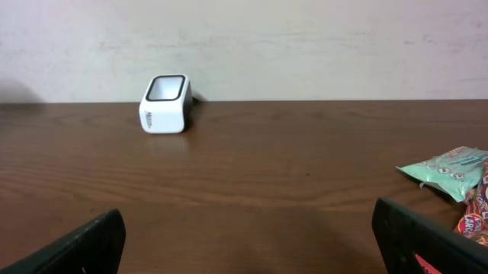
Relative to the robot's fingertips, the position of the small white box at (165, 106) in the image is higher.
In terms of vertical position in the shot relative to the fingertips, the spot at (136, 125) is further up.
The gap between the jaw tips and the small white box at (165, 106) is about 41.8cm.
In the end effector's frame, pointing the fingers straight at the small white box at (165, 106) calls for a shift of 15.0cm left and 7.5cm down.
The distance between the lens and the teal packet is 31.3cm.
